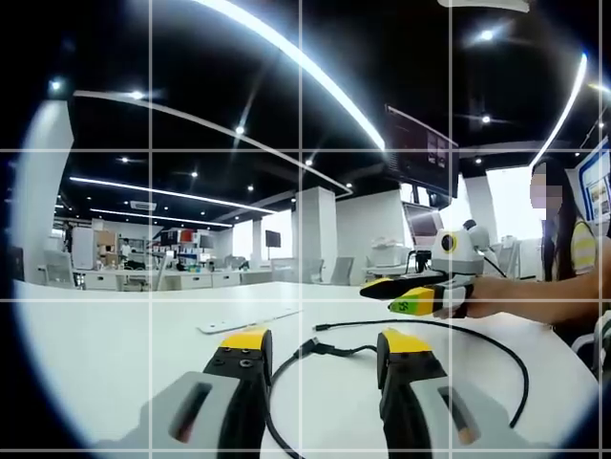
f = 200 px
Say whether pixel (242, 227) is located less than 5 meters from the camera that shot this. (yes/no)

no

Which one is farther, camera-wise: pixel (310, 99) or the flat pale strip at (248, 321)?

pixel (310, 99)

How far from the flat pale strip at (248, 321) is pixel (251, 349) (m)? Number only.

0.39

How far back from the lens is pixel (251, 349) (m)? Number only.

0.08

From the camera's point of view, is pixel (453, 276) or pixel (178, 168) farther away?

pixel (178, 168)

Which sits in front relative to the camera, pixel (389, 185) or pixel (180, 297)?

pixel (180, 297)

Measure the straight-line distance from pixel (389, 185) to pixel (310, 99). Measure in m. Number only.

3.14

